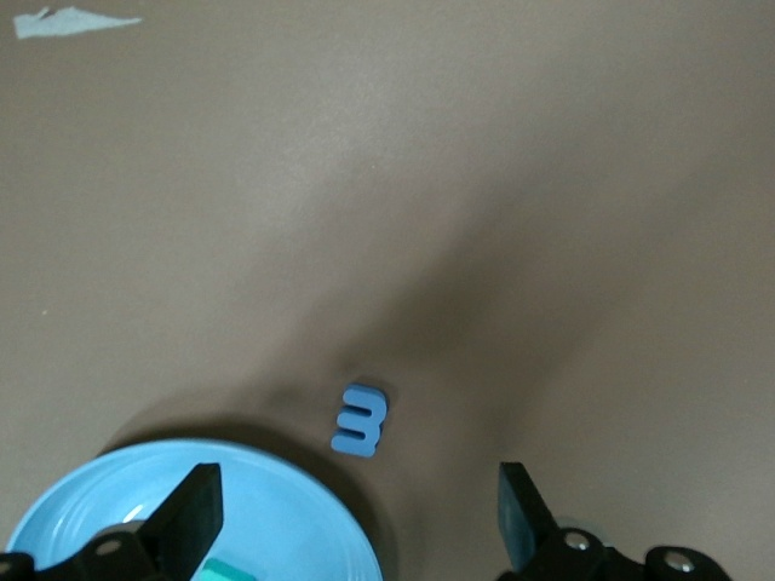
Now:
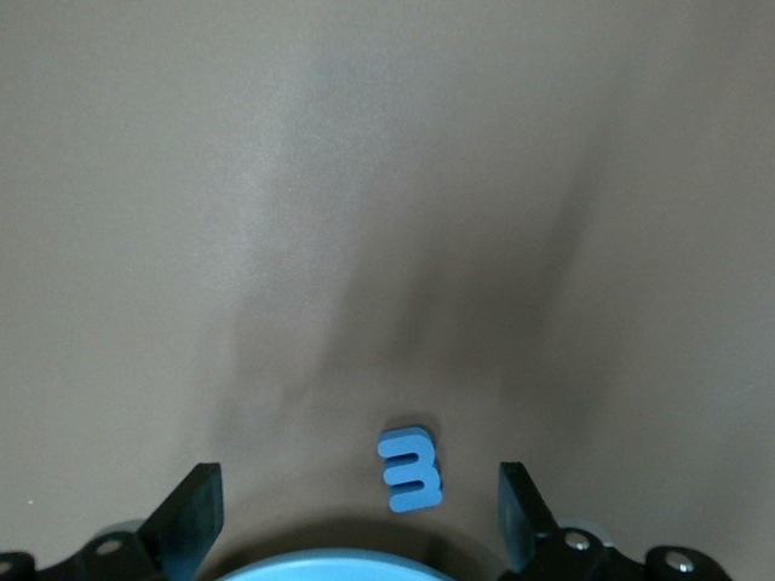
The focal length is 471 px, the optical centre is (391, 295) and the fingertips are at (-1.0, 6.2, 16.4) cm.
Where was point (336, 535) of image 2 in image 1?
[278, 447]
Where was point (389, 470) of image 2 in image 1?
[343, 414]
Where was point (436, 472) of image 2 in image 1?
[379, 432]
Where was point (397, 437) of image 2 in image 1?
[362, 392]
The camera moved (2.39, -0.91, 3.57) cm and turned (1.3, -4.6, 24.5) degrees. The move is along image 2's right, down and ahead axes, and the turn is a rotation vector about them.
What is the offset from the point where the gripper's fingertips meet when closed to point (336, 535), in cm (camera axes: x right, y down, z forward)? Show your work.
In image 1: (278, 447)
Lens distortion: small
Without the rotation = (278, 447) rotated by (-1.3, 4.6, -24.5) degrees = (390, 482)
Shift in x = 390 - 336 = 54 px
Pixels from centre = 390 - 391 = -1 px
Depth = (focal length * move right - pixels from centre * move ahead) / shift = (471 * 2.39 - (-1) * 3.57) / 54 = (1125.69 - (-3.57)) / 54 = 1129.26 / 54 = 20.9 cm
Right of the camera = (x - centre x) * depth / focal length = (336 - 391) * 20.9 / 471 = -2.4 cm
Down from the camera = (y - centre y) * depth / focal length = (535 - 295) * 20.9 / 471 = 10.6 cm
Offset = (right, down, depth) - fingertips = (-2.4, 10.6, 20.9) - (-1.0, 6.2, 16.4) = (-1.4, 4.4, 4.5) cm
Between the fingers? no
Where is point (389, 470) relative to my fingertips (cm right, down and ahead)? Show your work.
In image 1: (343, 414)
Lens distortion: small
Without the rotation = (343, 414) rotated by (-1.3, 4.6, -24.5) degrees = (436, 426)
Shift in x = 436 - 389 = 47 px
Pixels from centre = 436 - 391 = 45 px
Depth = (focal length * move right - pixels from centre * move ahead) / shift = (471 * 2.39 - 45 * 3.57) / 47 = (1125.69 - 160.65) / 47 = 965.04 / 47 = 20.5 cm
Right of the camera = (x - centre x) * depth / focal length = (389 - 391) * 20.5 / 471 = -0.1 cm
Down from the camera = (y - centre y) * depth / focal length = (470 - 295) * 20.5 / 471 = 7.6 cm
Offset = (right, down, depth) - fingertips = (-0.1, 7.6, 20.5) - (-1.0, 6.2, 16.4) = (0.9, 1.4, 4.1) cm
Between the fingers? no
